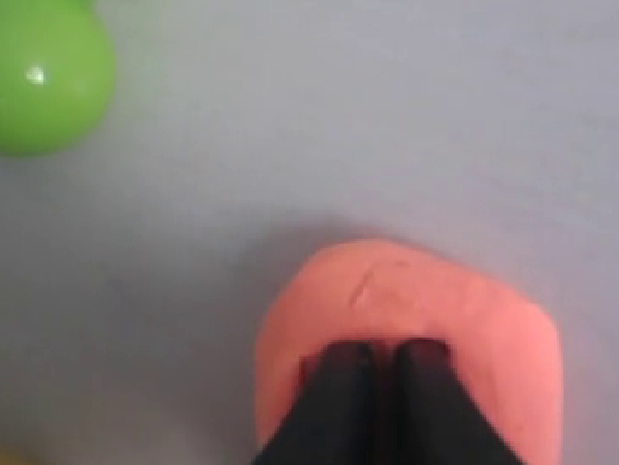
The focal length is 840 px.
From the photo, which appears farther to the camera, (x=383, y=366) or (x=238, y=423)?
(x=238, y=423)

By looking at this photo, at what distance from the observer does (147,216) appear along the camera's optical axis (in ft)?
0.521

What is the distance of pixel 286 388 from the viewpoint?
12.7 centimetres

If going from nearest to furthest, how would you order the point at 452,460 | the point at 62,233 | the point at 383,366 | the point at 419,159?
1. the point at 452,460
2. the point at 383,366
3. the point at 419,159
4. the point at 62,233

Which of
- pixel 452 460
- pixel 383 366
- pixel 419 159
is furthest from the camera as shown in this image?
pixel 419 159

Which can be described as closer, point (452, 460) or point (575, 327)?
point (452, 460)

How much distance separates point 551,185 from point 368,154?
3.1 centimetres

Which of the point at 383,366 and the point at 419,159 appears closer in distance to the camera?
the point at 383,366

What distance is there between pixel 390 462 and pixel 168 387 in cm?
5.4

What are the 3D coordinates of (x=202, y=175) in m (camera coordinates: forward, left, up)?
(0.155, 0.019, 0.010)

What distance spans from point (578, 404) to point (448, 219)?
0.035 m

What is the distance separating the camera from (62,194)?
0.165m

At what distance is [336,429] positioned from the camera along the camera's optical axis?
0.301ft

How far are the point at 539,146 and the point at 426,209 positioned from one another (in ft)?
0.070

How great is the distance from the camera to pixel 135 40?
0.525ft

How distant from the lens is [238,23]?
153mm

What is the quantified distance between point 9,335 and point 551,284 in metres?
0.102

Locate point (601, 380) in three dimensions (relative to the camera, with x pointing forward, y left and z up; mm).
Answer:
(131, -46, -23)

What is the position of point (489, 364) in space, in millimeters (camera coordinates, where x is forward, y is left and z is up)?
(122, -26, -19)

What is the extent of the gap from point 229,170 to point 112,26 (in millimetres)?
37

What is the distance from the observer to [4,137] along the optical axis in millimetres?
145

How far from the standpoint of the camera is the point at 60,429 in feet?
0.540

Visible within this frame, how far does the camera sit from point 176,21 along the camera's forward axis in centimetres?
15.7
